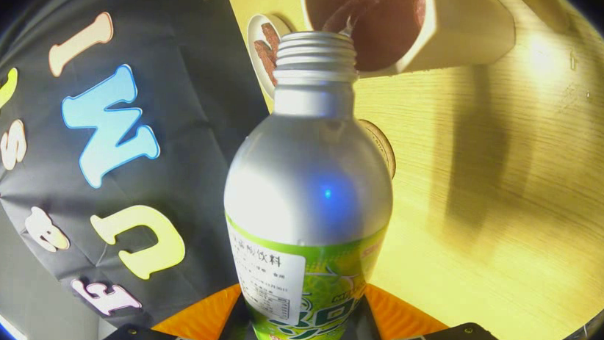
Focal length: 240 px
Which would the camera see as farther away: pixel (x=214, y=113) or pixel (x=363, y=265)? pixel (x=214, y=113)
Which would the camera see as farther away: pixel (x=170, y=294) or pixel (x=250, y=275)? pixel (x=170, y=294)
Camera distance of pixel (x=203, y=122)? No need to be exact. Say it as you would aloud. sixty-six centimetres
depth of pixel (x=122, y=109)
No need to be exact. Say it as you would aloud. fifty-seven centimetres
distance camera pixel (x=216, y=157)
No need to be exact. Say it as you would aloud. seventy centimetres
